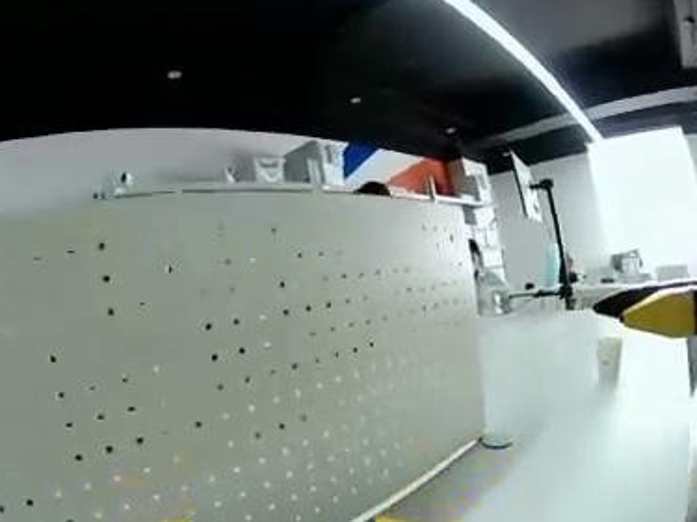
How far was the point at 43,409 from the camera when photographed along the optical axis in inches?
7.91

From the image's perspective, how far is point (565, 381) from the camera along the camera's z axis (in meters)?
0.775

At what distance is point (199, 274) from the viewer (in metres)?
0.303

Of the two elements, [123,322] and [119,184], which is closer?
[123,322]

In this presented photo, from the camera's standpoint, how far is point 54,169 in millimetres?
2185

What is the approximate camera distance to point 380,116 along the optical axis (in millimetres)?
3853

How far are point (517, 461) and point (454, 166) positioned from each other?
4.817m

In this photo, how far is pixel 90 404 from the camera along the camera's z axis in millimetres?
226

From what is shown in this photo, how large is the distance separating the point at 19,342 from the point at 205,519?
0.702 ft

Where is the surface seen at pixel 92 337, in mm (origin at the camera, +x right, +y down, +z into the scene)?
(-184, 49, 237)

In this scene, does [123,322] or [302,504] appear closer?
[123,322]

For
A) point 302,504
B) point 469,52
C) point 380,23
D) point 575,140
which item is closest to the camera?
point 302,504

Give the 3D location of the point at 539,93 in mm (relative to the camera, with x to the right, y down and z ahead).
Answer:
(2291, -2046, 3954)

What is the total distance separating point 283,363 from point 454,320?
0.288 metres

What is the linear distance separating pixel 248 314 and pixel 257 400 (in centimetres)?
7.6

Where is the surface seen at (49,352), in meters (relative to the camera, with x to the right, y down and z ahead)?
(-0.209, 0.056, 0.213)

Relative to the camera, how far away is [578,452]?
448mm

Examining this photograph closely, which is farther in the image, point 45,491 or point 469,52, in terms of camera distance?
point 469,52

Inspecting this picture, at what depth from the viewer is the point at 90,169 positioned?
2.362 metres

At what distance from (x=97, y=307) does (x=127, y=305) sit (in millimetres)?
23

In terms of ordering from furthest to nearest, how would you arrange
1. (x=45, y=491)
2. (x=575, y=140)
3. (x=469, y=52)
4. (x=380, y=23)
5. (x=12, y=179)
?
(x=575, y=140) > (x=469, y=52) > (x=380, y=23) > (x=12, y=179) > (x=45, y=491)

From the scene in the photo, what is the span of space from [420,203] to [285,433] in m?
0.340

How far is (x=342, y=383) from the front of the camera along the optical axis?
38.6 centimetres
